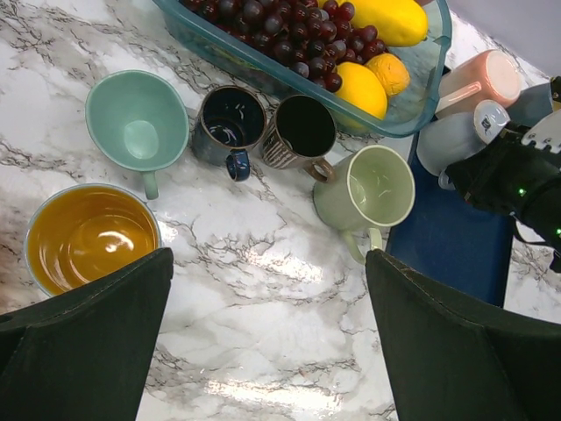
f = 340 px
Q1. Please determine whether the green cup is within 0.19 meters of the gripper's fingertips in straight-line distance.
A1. No.

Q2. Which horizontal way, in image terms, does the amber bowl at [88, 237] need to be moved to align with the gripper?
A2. Right.

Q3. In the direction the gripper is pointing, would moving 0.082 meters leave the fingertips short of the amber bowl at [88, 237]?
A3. Yes.

